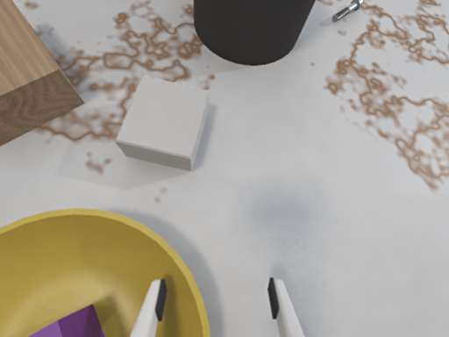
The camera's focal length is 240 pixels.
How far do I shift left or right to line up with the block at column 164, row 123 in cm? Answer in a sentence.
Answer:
The sideways correction needed to align the end effector with the block at column 164, row 123 is 3.0 centimetres to the left.
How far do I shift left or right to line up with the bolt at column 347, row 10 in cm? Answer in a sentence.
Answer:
The sideways correction needed to align the end effector with the bolt at column 347, row 10 is 11.5 centimetres to the right.
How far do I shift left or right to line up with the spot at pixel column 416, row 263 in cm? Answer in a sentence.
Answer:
The sideways correction needed to align the end effector with the spot at pixel column 416, row 263 is 12.4 centimetres to the right.
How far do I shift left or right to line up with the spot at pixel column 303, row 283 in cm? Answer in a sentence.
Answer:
The sideways correction needed to align the end effector with the spot at pixel column 303, row 283 is 5.0 centimetres to the right.
